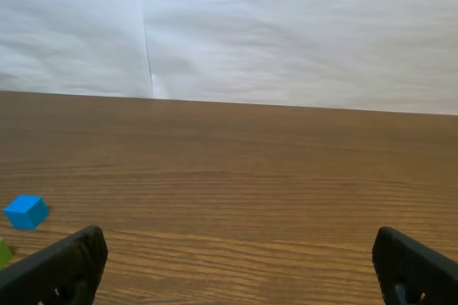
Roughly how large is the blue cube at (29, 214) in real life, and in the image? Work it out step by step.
True size ≈ 4.0 cm
Edges: (15, 198), (38, 224)
Apparent size = √((38 − 15)² + (224 − 198)²) = 35 px
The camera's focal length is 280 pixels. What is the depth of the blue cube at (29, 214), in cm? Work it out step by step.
Depth = focal length × true size / apparent size = 280 × 4.0 / 35 = 32.0 cm
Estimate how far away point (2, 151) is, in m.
0.45
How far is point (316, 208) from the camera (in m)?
0.35
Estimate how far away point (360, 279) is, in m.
0.27
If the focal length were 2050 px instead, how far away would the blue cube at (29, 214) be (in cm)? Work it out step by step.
Depth = focal length × true size / apparent size = 2050 × 4.0 / 35 = 234.3 cm
